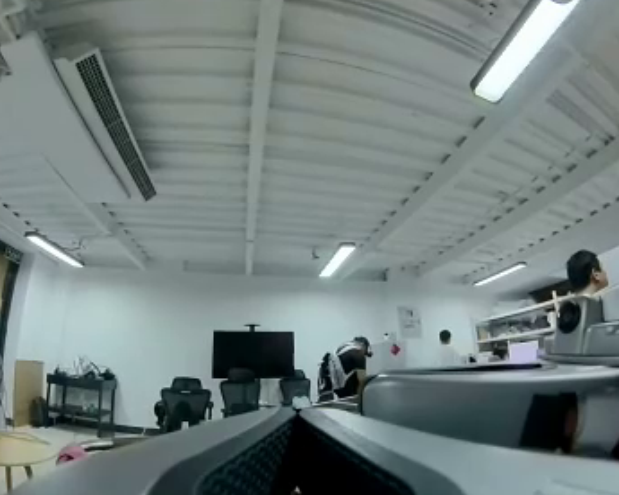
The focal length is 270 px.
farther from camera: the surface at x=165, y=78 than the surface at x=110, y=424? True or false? false
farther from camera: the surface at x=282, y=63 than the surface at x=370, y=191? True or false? false
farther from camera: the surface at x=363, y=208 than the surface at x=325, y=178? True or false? true
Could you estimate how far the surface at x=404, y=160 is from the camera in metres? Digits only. 2.35
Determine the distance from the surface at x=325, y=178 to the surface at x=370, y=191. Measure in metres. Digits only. 0.50
